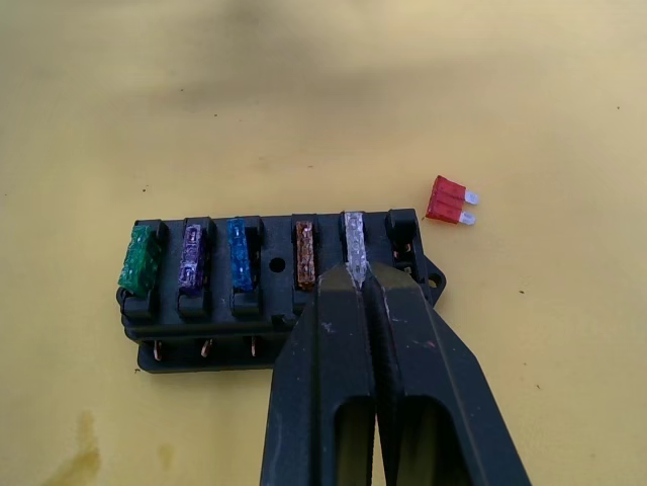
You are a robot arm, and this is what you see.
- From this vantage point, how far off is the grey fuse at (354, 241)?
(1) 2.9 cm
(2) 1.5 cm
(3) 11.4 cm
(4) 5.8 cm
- (3) 11.4 cm
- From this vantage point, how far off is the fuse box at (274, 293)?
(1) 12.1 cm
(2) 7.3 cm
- (1) 12.1 cm
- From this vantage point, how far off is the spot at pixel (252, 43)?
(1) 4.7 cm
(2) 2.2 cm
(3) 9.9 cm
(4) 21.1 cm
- (4) 21.1 cm
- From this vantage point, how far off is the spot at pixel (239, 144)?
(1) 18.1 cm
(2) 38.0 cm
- (1) 18.1 cm
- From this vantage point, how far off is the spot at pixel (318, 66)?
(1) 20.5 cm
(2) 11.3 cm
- (1) 20.5 cm
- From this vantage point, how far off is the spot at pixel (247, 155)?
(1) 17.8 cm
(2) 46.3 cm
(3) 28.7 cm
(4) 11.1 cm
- (1) 17.8 cm
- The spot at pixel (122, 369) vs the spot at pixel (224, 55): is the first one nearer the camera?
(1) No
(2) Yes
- (2) Yes
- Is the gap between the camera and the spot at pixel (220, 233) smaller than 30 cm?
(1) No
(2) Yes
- (2) Yes
